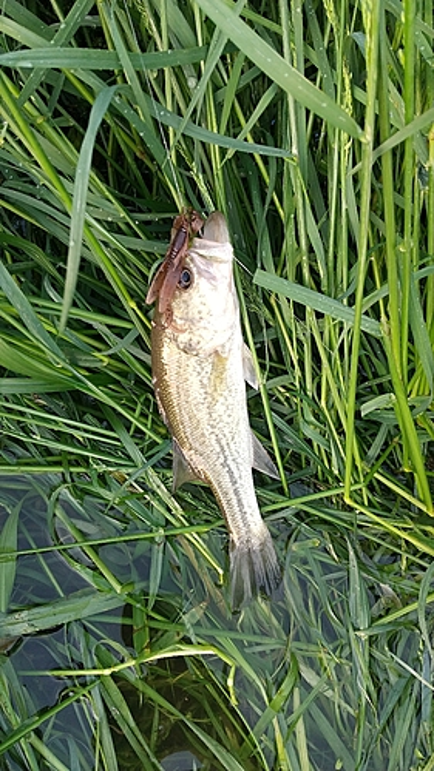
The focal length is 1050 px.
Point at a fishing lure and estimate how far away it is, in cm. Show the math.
Position in the image: (173, 261)
Edge pixels: (158, 309), (192, 208)
Span in the image = √((192 - 158)² + (309 - 208)²) = 107 px
True span ≈ 6.7 cm
Distance from the camera = focal length × true span / span in the image = 1050 × 6.7 / 107 = 65.7 cm
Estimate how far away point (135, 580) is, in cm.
89.9
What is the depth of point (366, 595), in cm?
82.4
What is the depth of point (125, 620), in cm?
89.6
